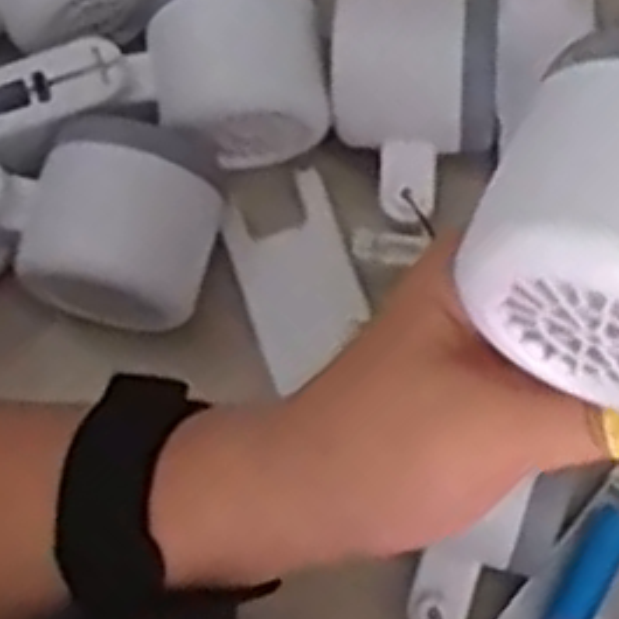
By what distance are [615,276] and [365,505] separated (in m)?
0.093

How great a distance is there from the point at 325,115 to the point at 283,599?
0.160 meters

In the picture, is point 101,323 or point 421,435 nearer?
point 421,435

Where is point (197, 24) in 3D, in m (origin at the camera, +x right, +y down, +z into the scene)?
(-0.036, -0.093, 0.467)

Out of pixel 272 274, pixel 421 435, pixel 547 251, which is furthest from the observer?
pixel 272 274

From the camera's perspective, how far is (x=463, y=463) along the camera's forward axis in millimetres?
305

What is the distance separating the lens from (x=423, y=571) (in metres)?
0.431

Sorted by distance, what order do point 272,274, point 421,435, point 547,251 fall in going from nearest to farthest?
point 547,251, point 421,435, point 272,274

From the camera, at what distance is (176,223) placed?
1.499ft

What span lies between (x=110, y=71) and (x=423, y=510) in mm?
215

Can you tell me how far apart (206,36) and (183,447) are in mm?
170

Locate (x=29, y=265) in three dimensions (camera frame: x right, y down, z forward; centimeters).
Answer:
(-8.7, -1.4, 45.2)

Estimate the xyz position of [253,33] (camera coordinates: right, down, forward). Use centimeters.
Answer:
(-1.8, -8.9, 46.0)

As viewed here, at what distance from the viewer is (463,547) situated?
0.429m

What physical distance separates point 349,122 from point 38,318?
12.3 cm

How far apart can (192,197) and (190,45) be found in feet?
0.168

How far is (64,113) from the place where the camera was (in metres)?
0.466

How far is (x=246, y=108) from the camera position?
1.522 feet

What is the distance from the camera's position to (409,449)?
0.309 meters

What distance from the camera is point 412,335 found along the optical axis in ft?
1.045

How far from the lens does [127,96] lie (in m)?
0.470

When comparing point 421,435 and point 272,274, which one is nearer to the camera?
point 421,435
